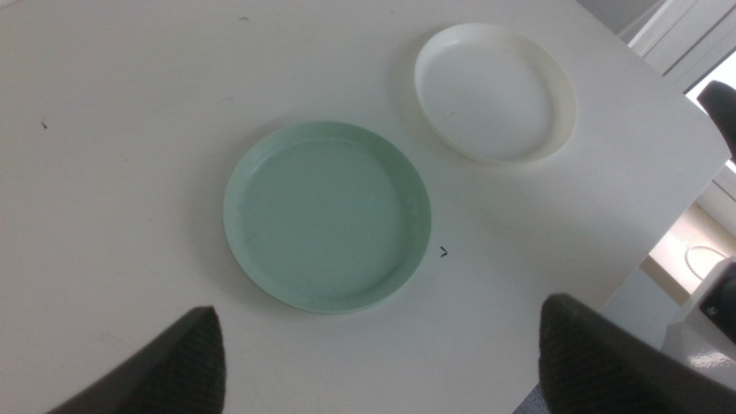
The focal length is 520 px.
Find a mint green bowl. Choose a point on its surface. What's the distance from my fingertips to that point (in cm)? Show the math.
Where the fingertips would meet: pixel (385, 342), depth ~ 11.9 cm
Mint green bowl: pixel (328, 216), depth ~ 49.3 cm
Forward = object depth - fingertip depth = 49.3 - 11.9 = 37.4 cm
Right of the fingertips ~ -4.1 cm
Down from the fingertips ~ -2.2 cm
Total distance = sqrt(forward**2 + right**2 + down**2) = sqrt(37.4**2 + (-4.1)**2 + (-2.2)**2) = 37.7 cm
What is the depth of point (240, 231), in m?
0.471
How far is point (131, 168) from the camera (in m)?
0.487
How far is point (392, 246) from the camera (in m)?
0.488
